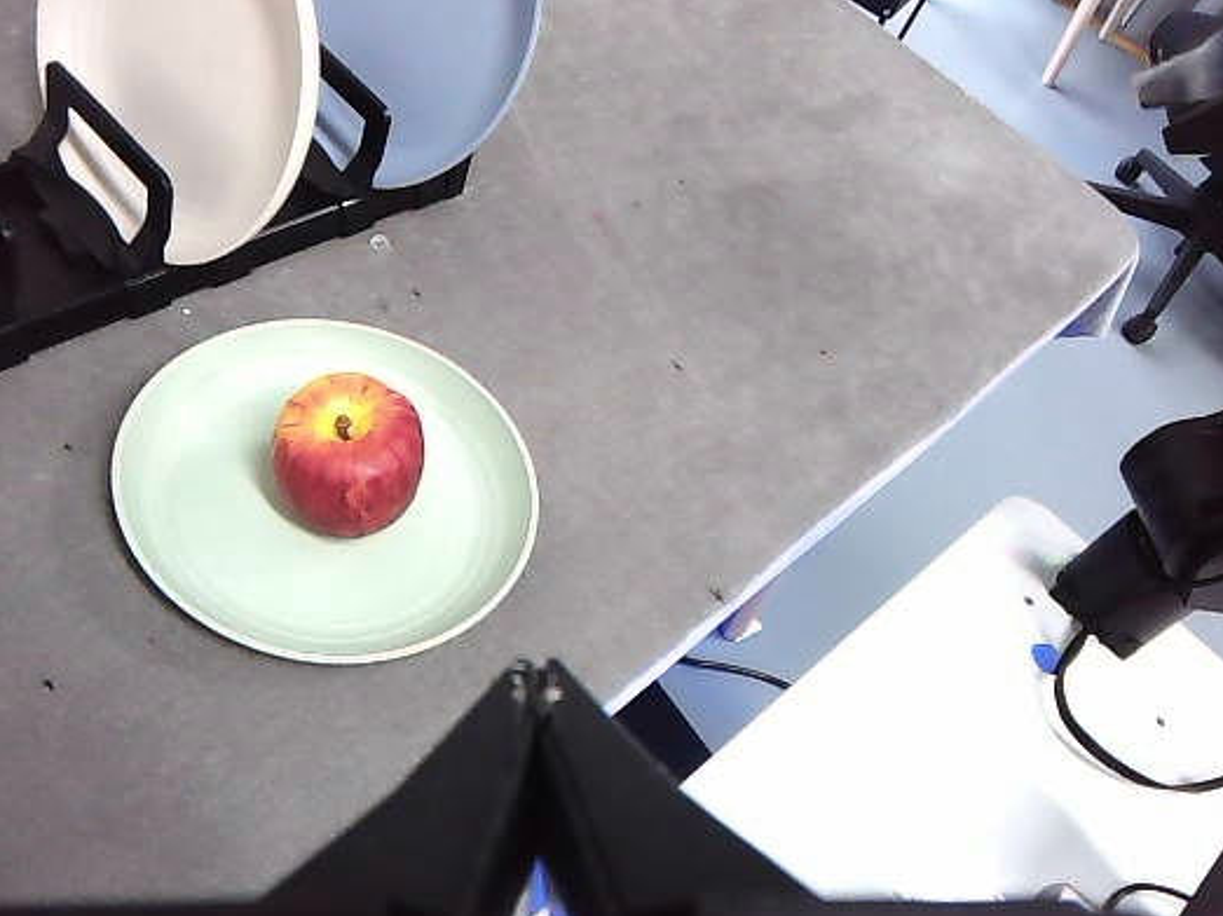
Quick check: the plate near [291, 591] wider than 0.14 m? yes
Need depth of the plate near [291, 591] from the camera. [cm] approx. 49.0 cm
